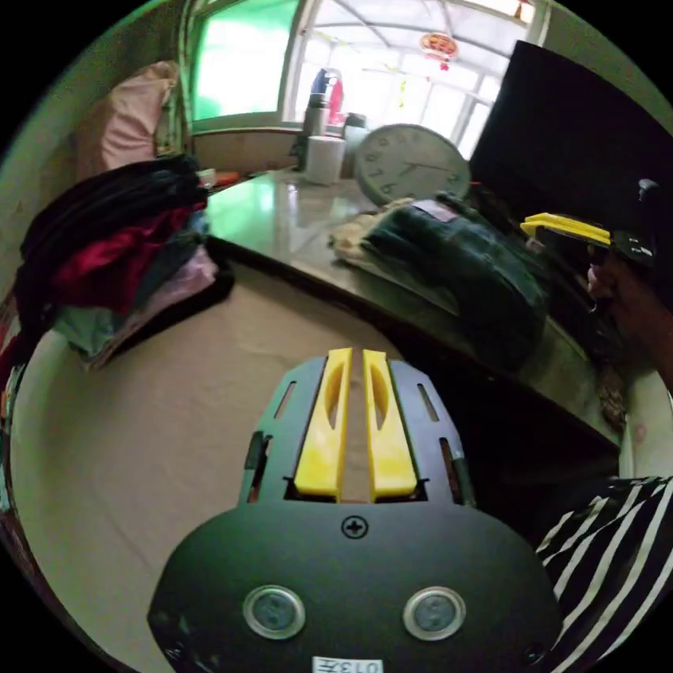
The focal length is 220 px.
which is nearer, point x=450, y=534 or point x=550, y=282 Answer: Point x=450, y=534
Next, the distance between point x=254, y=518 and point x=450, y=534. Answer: Approx. 50 millimeters
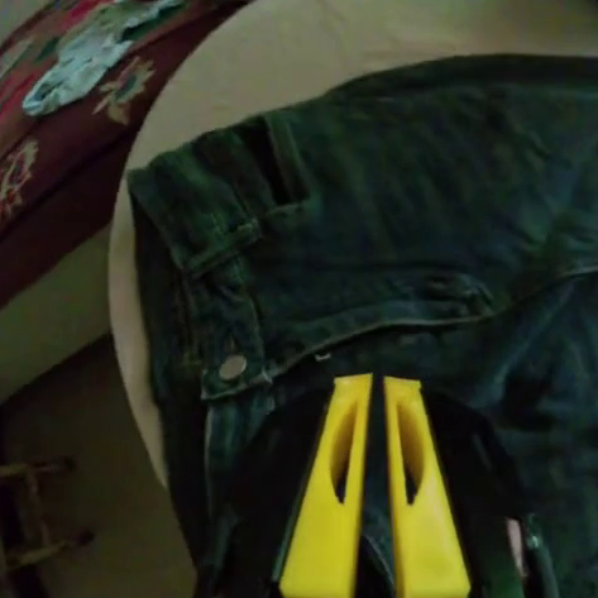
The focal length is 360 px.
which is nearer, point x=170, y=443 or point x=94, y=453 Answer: Point x=170, y=443
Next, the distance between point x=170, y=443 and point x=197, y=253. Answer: Approx. 177 millimeters
